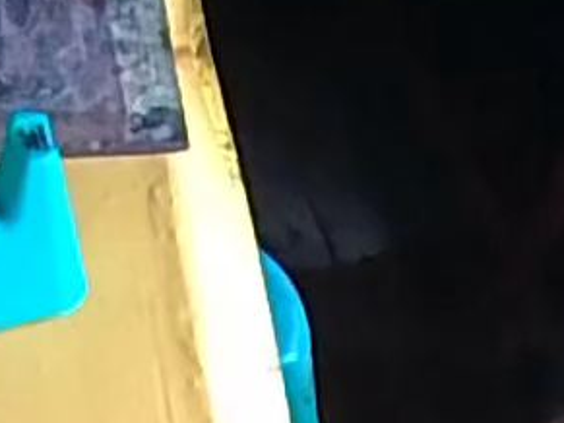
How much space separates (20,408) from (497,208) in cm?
124.8

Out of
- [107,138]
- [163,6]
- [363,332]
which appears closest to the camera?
[107,138]

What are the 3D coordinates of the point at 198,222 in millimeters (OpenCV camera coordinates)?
(-55, 7, 873)

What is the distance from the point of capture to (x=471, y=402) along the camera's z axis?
1.86m

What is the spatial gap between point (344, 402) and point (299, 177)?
12.81 inches

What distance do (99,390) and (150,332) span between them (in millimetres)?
52

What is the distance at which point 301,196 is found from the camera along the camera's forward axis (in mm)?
1895

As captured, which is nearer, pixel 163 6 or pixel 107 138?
pixel 107 138

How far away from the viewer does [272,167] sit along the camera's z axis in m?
1.91

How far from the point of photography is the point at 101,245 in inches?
30.88

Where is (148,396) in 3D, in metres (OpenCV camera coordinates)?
(-0.073, 0.101, 0.712)

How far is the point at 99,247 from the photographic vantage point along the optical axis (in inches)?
30.83

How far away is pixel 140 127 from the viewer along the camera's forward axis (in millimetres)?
852

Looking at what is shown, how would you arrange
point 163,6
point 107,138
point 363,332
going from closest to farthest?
point 107,138
point 163,6
point 363,332

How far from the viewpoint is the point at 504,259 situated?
1.84 m

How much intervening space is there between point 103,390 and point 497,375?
1215 mm

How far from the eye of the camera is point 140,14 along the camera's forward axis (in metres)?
0.95

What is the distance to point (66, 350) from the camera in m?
0.73

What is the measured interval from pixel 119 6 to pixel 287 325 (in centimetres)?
32.2

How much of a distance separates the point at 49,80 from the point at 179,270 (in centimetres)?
16.6

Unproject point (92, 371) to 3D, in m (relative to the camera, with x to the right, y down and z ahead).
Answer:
(-0.105, 0.088, 0.721)
